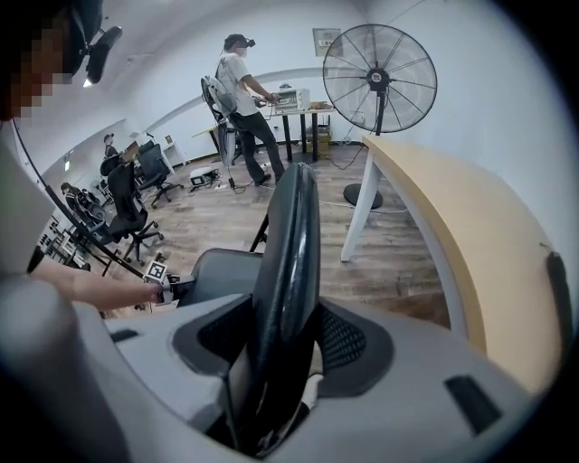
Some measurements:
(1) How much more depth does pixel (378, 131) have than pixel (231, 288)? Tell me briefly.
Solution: 13.1 inches.
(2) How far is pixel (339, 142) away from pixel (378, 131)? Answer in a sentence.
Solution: My estimate is 78.1 inches.
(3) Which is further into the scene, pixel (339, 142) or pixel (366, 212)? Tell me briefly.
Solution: Farther: pixel (339, 142)
